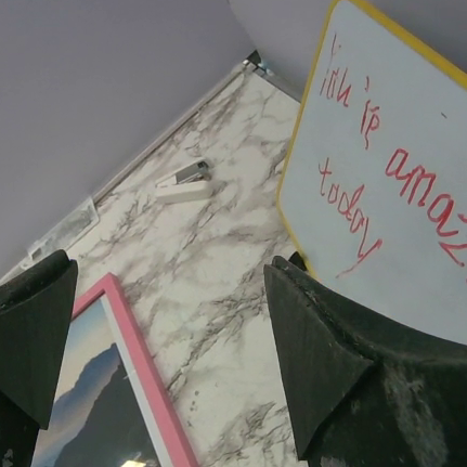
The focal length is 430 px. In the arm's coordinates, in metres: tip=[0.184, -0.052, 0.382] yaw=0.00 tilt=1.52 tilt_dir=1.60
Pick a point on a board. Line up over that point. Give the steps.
Board: pixel (403, 187)
Spot straight below the gripper: (386, 429)
Error right in the picture ≈ 0.086 m
Error up in the picture ≈ 0.135 m
Picture right, in the arm's axes = (cos(yaw), sin(yaw)) = (cos(0.00), sin(0.00)) = (1.000, 0.000)
Picture up, in the arm's axes = (-sin(yaw), cos(yaw)) = (0.000, 1.000)
Move = error right * picture right + error up * picture up = 0.086 * (1.000, 0.000) + 0.135 * (0.000, 1.000) = (0.086, 0.135) m
Goal = tip + move = (0.184, -0.052) + (0.086, 0.135) = (0.270, 0.083) m
Distance to move = sqrt(0.086^2 + 0.135^2) = 0.160 m
Lined up before the move (within 0.02 m)? 0.160 >= 0.02, so no
